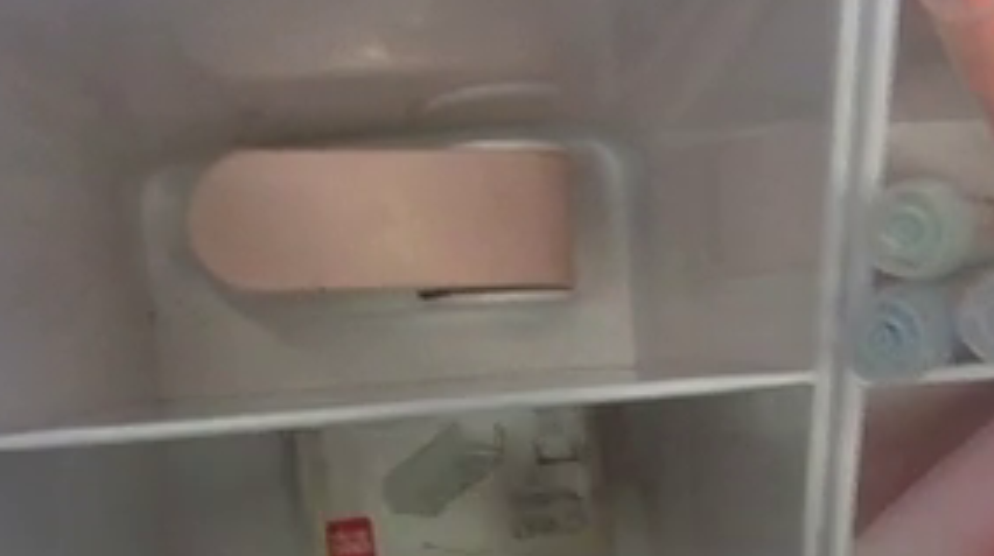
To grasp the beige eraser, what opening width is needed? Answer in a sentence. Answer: The span of the beige eraser from edge to edge is 22 millimetres.
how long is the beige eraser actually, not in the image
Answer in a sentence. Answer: The longest measurement of the beige eraser is around 61 millimetres.
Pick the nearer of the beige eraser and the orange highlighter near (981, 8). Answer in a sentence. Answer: Between the beige eraser and the orange highlighter near (981, 8), the one closer to the camera is the orange highlighter.
